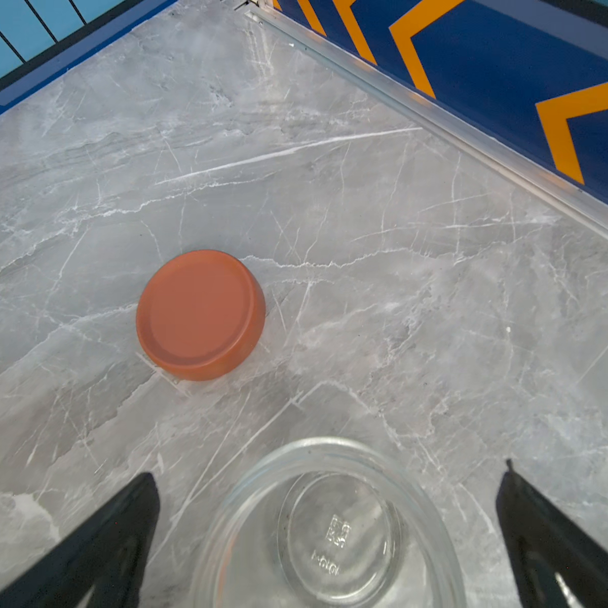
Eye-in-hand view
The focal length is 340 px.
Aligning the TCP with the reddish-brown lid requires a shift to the left.
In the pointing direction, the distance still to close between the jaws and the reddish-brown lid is 133 mm.
